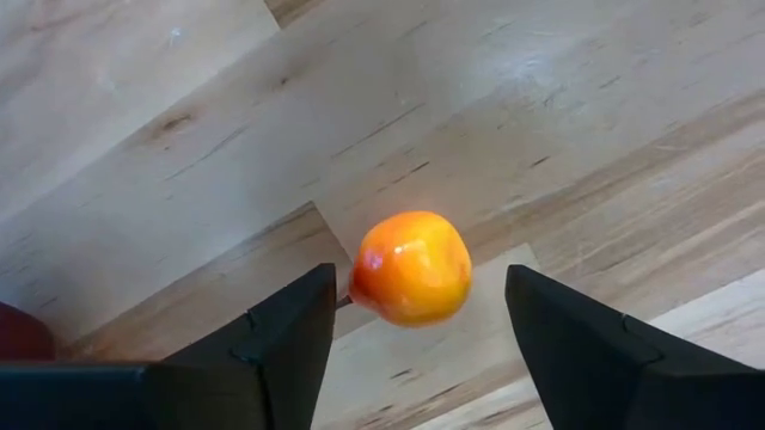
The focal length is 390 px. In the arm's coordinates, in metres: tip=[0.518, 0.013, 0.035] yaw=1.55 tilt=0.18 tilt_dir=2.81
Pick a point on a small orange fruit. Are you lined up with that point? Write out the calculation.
Small orange fruit: at (410, 275)
Spot straight below the gripper: (420, 285)
Gap right in the picture ≈ -0.004 m
Gap up in the picture ≈ 0.006 m
Picture right, in the arm's axes = (cos(yaw), sin(yaw)) = (cos(1.55), sin(1.55)) = (0.021, 1.000)
Picture up, in the arm's axes = (-sin(yaw), cos(yaw)) = (-1.000, 0.021)
Move = gap right × picture right + gap up × picture up = -0.004 × (0.021, 1.000) + 0.006 × (-1.000, 0.021) = (-0.006, -0.004) m
Goal = tip + move = (0.518, 0.013) + (-0.006, -0.004) = (0.512, 0.009) m
Length of the move = √((-0.006)² + (-0.004)²) = 0.007 m
Lined up (within 0.02 m)? 0.007 < 0.02, so yes
